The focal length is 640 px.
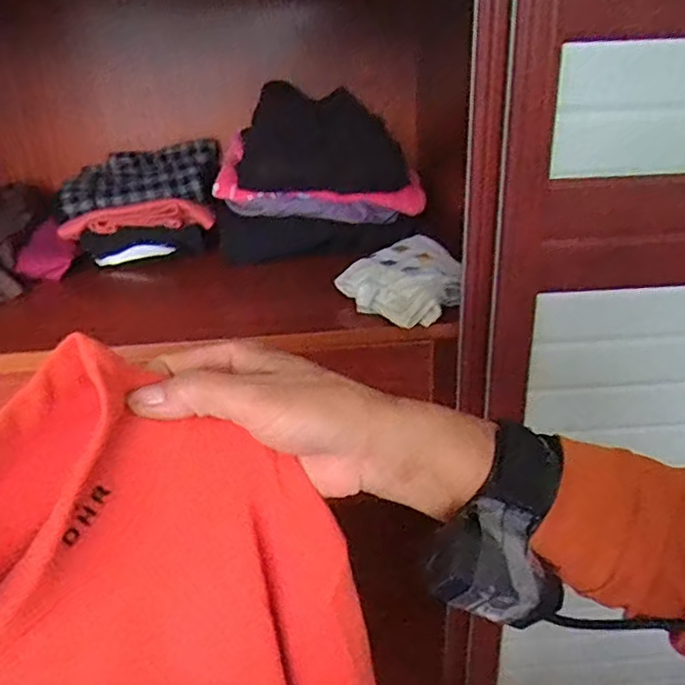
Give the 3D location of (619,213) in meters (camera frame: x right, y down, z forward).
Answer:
(0.320, -0.149, 0.737)

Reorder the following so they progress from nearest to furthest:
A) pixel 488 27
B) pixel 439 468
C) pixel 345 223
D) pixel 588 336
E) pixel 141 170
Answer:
pixel 439 468, pixel 488 27, pixel 588 336, pixel 345 223, pixel 141 170

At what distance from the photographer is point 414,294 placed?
0.793 metres

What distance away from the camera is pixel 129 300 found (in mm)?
1045

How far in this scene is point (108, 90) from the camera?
1168 mm

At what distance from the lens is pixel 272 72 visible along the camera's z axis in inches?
44.75

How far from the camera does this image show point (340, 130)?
3.528ft

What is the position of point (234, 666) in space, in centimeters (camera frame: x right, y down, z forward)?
(-5.5, 16.5, 32.4)

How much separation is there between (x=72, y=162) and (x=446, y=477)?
1128mm

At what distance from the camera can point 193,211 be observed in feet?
3.444

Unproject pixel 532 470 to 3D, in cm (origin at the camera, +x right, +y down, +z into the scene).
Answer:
(9.5, 6.5, 32.1)

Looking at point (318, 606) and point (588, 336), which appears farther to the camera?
point (588, 336)

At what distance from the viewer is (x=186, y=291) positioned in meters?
1.061

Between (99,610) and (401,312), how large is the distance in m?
0.581

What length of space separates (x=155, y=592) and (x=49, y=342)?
778 millimetres

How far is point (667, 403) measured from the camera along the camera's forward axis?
2.668 ft

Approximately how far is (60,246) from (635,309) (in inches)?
32.75

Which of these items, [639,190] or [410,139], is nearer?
[639,190]

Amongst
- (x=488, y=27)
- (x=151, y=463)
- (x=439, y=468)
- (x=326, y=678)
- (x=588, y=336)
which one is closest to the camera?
(x=151, y=463)

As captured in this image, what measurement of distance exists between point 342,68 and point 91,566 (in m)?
1.034

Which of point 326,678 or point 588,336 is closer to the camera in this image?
point 326,678

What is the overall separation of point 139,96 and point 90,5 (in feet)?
0.532

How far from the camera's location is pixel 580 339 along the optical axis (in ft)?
2.513
